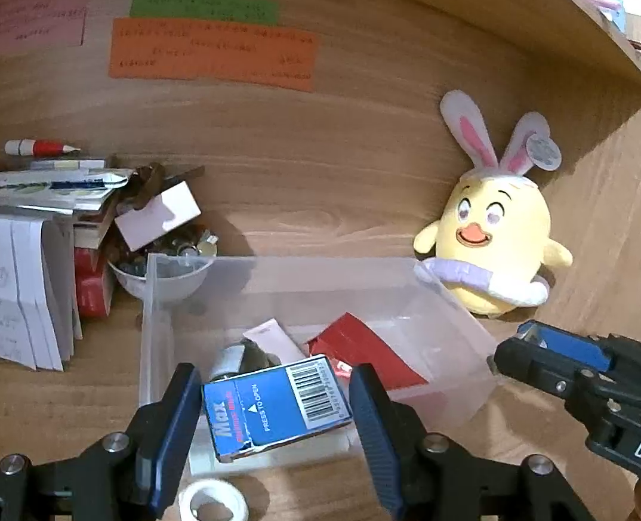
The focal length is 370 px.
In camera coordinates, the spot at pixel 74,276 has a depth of 10.0 in.
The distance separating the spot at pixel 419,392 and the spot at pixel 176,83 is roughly 13.3 in.
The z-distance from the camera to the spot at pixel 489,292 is 14.5 in.
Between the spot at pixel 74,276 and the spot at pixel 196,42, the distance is 9.7 in.
